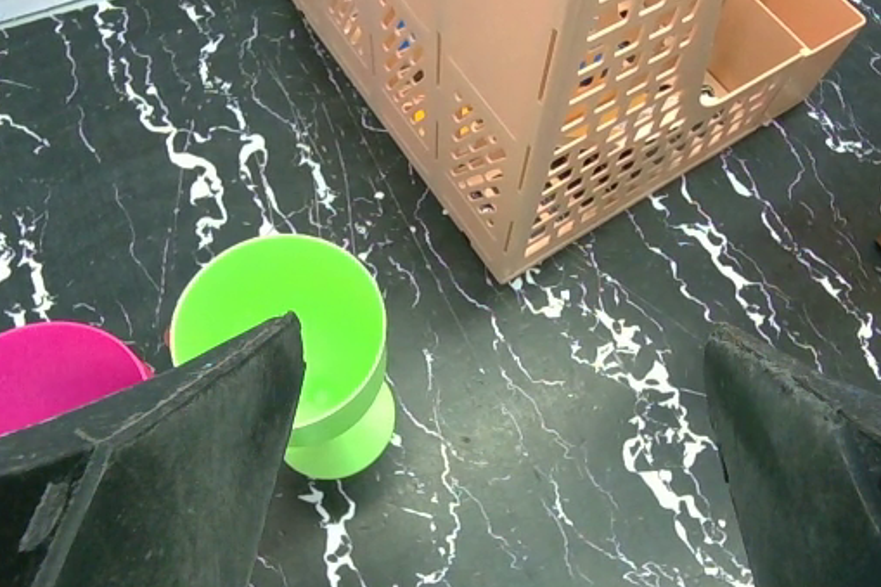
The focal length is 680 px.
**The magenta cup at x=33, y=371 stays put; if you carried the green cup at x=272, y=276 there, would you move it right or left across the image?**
Left

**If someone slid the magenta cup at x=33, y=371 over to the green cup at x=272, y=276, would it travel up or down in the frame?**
Up

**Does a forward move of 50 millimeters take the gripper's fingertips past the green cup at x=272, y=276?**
No

